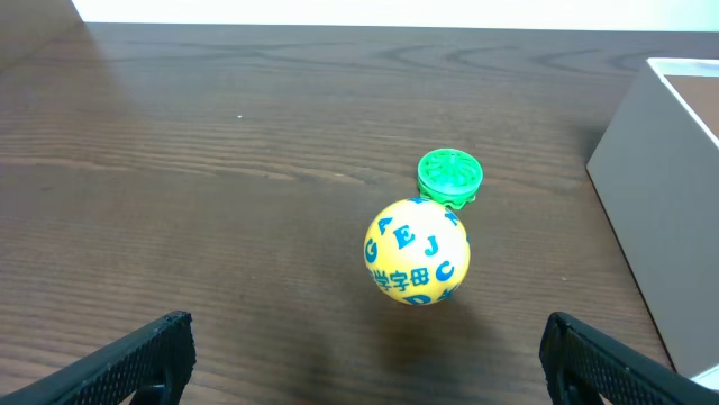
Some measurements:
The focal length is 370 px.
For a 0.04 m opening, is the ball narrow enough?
no

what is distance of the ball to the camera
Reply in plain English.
Roughly 0.200 m.

